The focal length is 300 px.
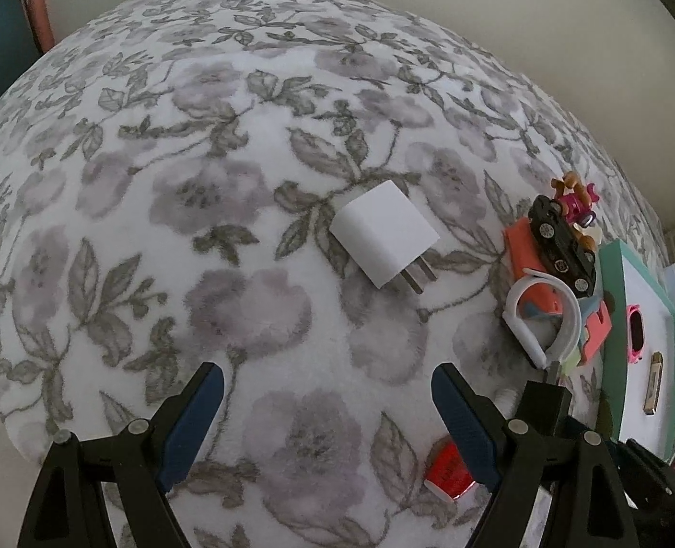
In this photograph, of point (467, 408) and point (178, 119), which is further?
point (178, 119)

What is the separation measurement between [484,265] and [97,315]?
0.239 meters

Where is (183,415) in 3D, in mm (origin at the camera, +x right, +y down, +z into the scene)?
(-46, 42, 72)

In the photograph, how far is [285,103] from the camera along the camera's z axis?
0.637 feet

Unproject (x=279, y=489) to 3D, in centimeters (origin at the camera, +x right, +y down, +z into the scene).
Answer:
(-2.7, 10.4, 11.2)

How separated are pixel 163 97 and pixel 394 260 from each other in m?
0.224

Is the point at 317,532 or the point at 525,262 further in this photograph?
the point at 525,262

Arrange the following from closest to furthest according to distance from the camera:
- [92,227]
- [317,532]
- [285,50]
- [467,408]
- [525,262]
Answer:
[467,408] → [317,532] → [92,227] → [525,262] → [285,50]

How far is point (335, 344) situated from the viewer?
0.471 ft

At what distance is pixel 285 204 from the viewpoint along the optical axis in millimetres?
164

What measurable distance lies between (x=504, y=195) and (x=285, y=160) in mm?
173

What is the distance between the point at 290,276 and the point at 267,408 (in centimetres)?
6.7

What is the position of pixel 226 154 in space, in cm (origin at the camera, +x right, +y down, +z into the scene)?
(-7.0, -7.8, 16.9)

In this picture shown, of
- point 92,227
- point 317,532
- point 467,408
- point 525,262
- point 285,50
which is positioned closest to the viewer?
point 467,408

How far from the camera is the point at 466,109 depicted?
24.1 centimetres

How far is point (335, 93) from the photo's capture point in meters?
0.208

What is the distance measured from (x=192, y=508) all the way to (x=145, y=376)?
0.073m

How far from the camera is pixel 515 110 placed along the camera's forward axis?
258 millimetres

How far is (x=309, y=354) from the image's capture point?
13.9cm

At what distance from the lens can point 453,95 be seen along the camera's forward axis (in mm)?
247

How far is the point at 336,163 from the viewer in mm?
181

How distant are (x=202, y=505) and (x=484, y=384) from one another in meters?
0.170

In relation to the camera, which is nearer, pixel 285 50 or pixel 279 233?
pixel 279 233
